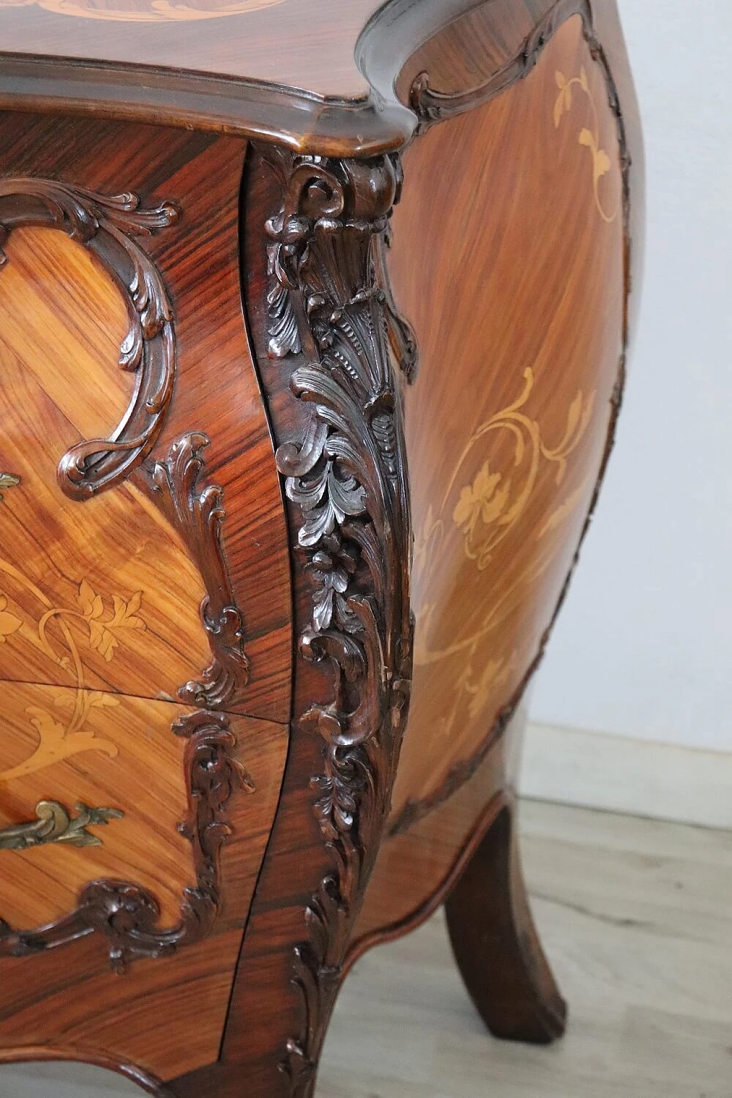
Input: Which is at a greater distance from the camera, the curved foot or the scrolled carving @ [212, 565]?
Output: the curved foot
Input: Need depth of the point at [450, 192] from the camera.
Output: Its depth is about 119.6 centimetres.
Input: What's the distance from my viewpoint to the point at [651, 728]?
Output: Close to 242.3 centimetres.
